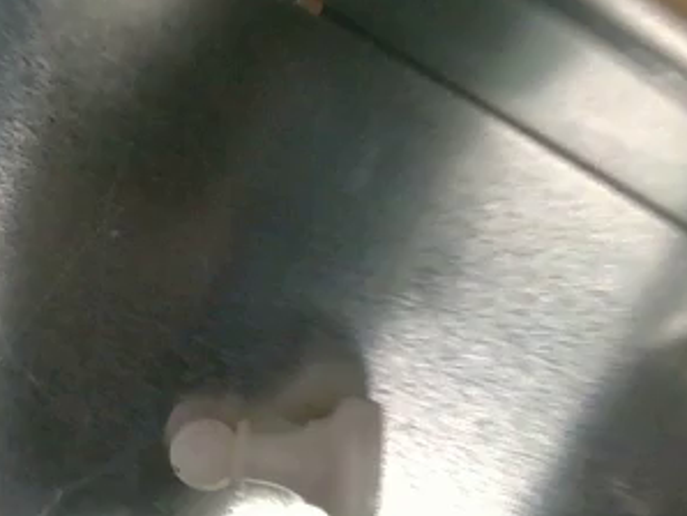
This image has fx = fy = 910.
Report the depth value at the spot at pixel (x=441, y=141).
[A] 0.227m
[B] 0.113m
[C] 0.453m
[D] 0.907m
B
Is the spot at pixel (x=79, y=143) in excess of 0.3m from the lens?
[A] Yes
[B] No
B
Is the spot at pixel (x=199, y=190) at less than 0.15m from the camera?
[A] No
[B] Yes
B
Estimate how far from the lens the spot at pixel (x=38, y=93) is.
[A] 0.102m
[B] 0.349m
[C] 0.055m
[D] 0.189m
A
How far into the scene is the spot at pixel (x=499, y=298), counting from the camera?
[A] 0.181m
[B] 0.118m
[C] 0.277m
B
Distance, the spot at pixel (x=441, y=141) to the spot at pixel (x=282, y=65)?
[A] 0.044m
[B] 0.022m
B
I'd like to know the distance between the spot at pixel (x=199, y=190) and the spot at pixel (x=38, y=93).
0.022m
